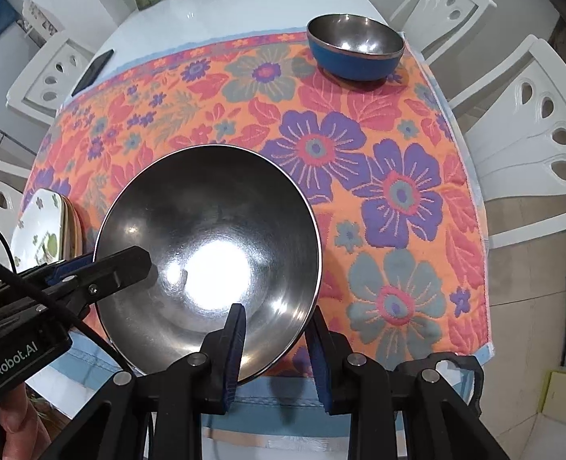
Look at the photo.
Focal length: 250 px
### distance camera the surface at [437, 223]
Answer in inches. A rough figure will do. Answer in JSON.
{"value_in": 8}

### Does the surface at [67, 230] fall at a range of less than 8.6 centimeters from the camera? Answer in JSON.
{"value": false}

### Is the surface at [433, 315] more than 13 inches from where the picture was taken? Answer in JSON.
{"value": false}

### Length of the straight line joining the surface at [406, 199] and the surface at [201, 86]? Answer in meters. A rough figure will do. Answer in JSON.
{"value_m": 0.30}

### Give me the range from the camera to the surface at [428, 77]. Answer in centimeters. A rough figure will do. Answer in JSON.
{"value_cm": 27}

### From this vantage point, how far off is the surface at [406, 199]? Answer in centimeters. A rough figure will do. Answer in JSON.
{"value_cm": 22}

